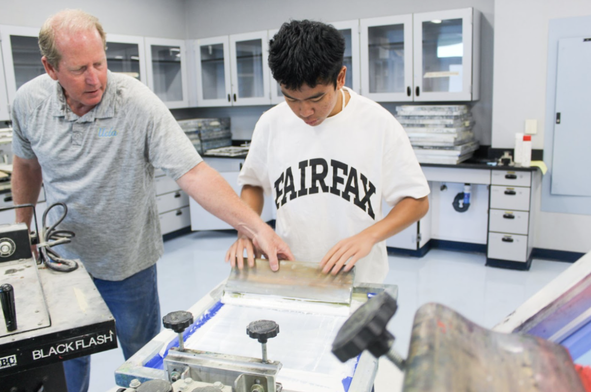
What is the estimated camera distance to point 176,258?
3.96 m

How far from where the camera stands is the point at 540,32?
3322 millimetres

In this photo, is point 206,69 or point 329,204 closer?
point 329,204

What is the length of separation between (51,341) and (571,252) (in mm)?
3725

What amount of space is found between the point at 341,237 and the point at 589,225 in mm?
2927

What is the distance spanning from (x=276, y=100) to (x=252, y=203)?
10.1 ft

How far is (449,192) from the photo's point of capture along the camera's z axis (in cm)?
391

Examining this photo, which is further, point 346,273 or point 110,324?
point 346,273

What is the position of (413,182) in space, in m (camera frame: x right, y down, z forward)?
(0.32, -0.04, 1.24)

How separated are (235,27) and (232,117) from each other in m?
0.94

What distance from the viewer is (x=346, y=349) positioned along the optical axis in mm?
361

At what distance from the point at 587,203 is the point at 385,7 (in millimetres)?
2277

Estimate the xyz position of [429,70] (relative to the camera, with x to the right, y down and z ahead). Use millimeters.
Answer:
(1047, -980, 3637)

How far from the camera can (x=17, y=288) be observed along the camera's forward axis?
2.94ft

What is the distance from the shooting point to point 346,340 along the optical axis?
36 centimetres

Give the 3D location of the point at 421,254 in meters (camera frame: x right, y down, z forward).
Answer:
(1.03, 0.47, 3.79)

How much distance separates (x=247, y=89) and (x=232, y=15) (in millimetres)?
908

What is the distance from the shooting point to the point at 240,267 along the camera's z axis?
117cm

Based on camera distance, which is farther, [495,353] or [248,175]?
[248,175]

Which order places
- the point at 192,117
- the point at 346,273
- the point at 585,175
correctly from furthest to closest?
the point at 192,117 → the point at 585,175 → the point at 346,273

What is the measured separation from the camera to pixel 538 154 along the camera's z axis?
3500 millimetres

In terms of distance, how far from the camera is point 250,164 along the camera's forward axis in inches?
55.7

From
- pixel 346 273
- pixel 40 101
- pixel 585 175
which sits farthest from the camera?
pixel 585 175
